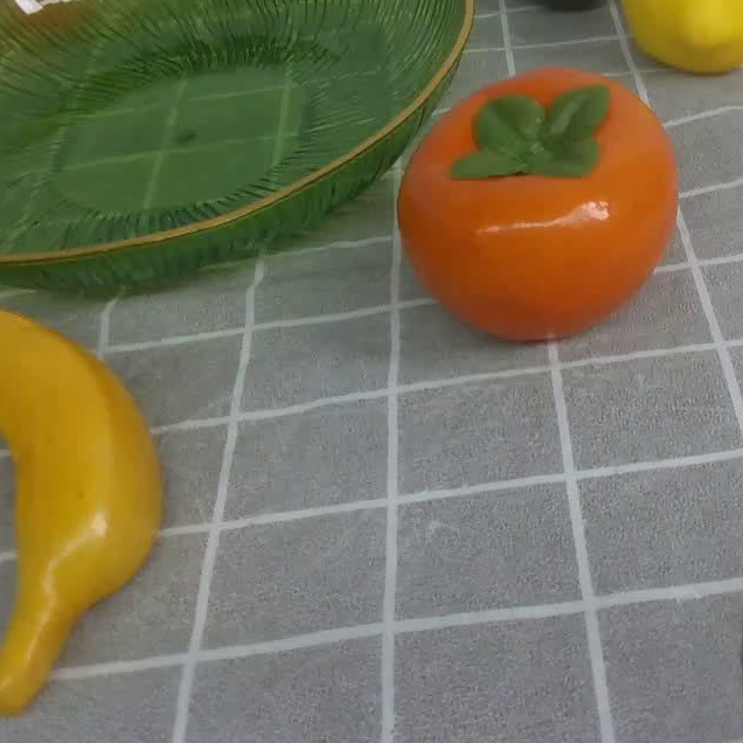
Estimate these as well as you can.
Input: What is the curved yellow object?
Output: A toy banana
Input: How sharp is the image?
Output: It is slightly soft and grainy, but the main objects are still clear.
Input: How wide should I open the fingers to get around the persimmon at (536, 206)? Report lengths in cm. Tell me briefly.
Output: Best guess: 8.2 cm.
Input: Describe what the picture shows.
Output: An artificial persimmon, a yellow banana and a green glass dish with a gold rim sit on a grey cloth with a white grid, with part of another yellow object at the top right.
